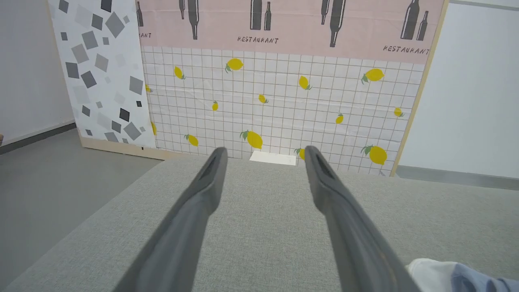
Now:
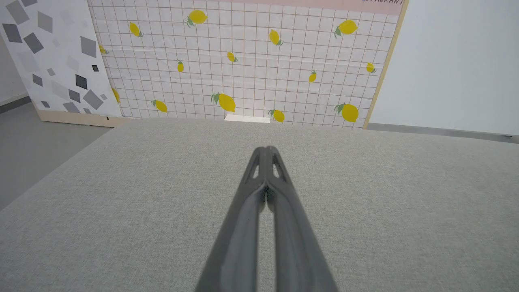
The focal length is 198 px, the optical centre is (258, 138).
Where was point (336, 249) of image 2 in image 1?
out of view
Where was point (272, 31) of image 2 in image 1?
[301, 77]
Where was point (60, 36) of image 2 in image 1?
[112, 75]
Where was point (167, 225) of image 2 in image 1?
[221, 272]
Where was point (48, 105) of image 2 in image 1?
[90, 133]
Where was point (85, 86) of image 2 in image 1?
[127, 119]
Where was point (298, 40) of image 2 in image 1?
[326, 85]
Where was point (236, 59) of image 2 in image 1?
[266, 101]
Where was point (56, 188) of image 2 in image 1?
[113, 224]
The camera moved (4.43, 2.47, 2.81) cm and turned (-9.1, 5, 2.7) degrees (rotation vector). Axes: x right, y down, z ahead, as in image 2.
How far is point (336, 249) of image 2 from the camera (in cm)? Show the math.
In image 1: out of view, so can't triangulate
Depth by eye ≈ 19.9 cm
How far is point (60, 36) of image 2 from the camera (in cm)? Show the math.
In image 1: (112, 75)
Lens distortion: too large to triangulate
Depth by eye ≈ 86.0 cm
